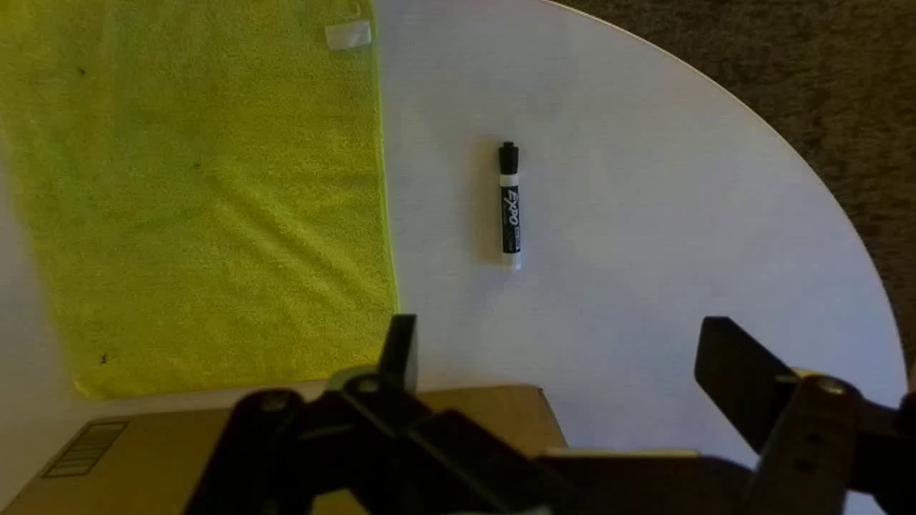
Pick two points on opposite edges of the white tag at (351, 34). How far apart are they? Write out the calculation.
Actual size ~ 3.9 cm
Endpoints: (325, 39), (371, 32)
Apparent size = sqrt((371 - 325)**2 + (39 - 32)**2) = 47 px
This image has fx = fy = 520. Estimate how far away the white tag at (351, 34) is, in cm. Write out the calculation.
Depth = focal length * actual size / apparent size = 520 * 3.9 / 47 = 43.1 cm
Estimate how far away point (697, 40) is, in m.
1.139
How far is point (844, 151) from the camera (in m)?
1.240
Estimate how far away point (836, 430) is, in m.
0.095
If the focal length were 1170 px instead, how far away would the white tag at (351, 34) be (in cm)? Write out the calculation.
Depth = focal length * actual size / apparent size = 1170 * 3.9 / 47 = 97.1 cm
